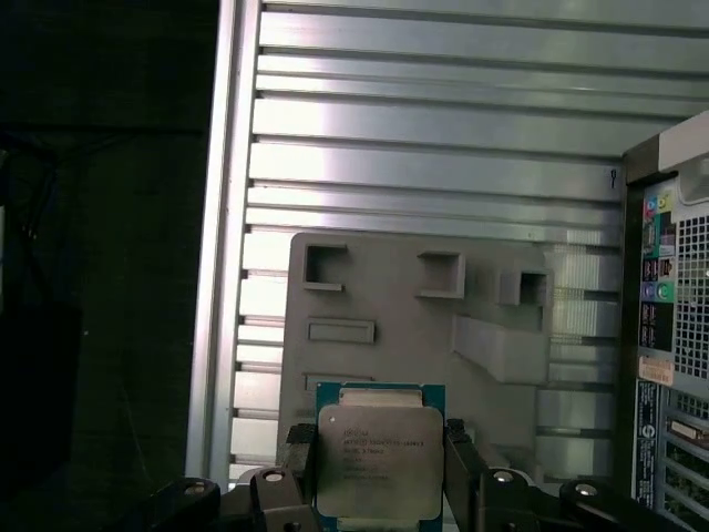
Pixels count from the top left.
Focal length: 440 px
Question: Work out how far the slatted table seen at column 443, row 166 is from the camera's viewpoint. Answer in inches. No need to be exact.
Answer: 15in

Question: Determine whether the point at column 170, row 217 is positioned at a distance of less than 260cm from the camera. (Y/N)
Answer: Y

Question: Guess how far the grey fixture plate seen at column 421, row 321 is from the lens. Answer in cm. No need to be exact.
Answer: 37cm

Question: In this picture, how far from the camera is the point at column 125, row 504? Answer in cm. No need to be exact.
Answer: 120cm

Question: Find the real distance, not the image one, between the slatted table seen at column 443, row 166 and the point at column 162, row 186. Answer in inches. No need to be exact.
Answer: 41in

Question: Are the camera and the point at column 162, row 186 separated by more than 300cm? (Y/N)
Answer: N

